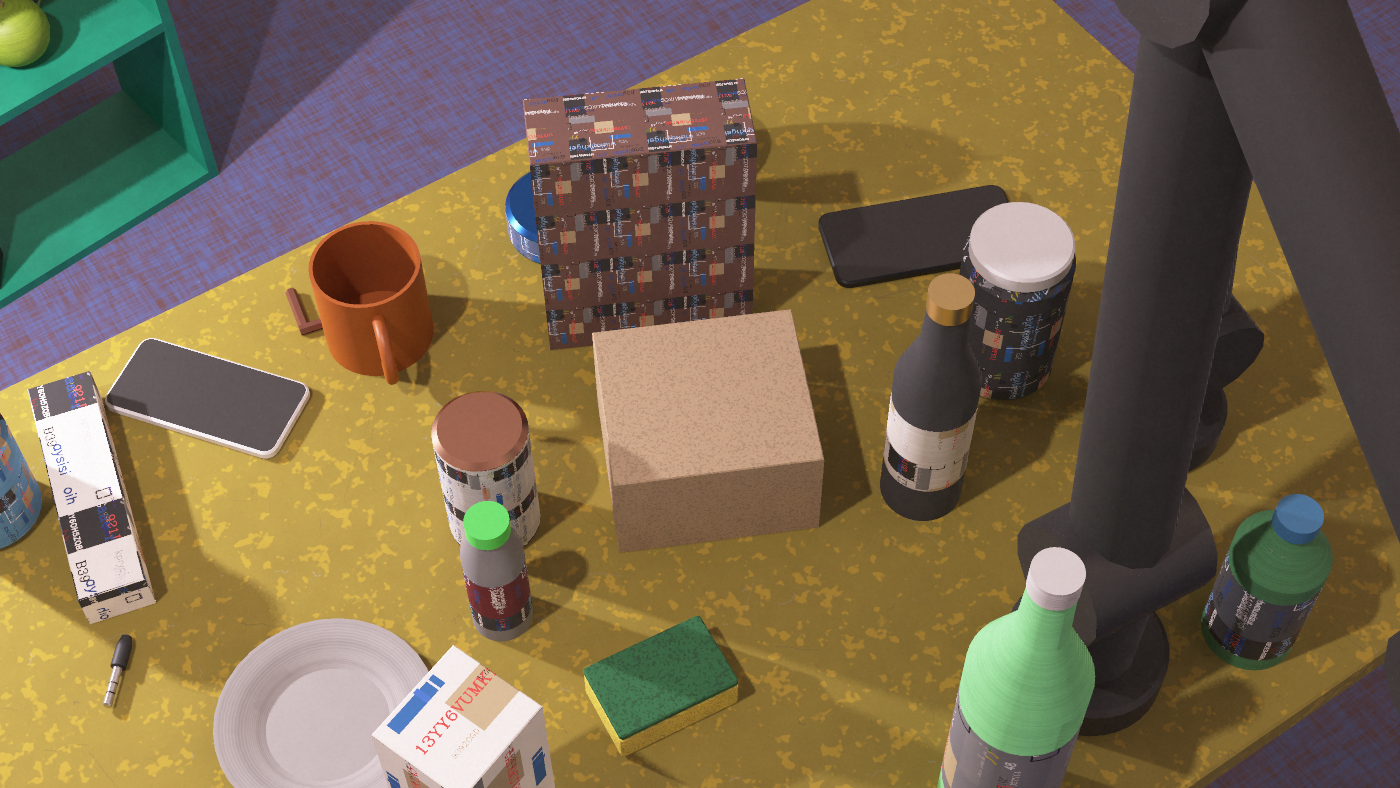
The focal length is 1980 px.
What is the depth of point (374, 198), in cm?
248.8
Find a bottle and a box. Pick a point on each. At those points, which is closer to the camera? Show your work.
Bottle: pixel (1023, 687), depth ~ 112.6 cm
Box: pixel (643, 206), depth ~ 140.8 cm
Comparison: 112.6 < 140.8
Answer: bottle
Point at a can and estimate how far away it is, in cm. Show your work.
Pixel: (486, 460)
Opposite edges: (440, 476), (533, 464)
Apparent span = sqrt((533 - 440)**2 + (476 - 464)**2) = 94 px
True span ~ 6.4 cm
Distance = focal length * true span / apparent span = 1980 * 6.4 / 94 = 134.8 cm
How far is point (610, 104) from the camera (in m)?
1.390
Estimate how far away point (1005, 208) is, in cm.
142.1
